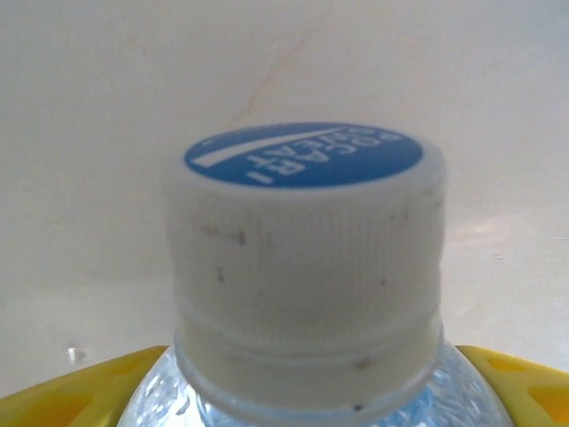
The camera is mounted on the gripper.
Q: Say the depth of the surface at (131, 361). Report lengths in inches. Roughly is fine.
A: 3 inches
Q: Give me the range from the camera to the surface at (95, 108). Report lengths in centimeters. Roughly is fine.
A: 10 centimeters
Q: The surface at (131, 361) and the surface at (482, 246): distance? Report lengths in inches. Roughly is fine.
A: 4 inches
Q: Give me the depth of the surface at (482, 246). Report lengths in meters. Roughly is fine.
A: 0.12 meters
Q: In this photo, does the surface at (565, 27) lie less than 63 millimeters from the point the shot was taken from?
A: no
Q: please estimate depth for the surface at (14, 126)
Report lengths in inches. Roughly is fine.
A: 4 inches
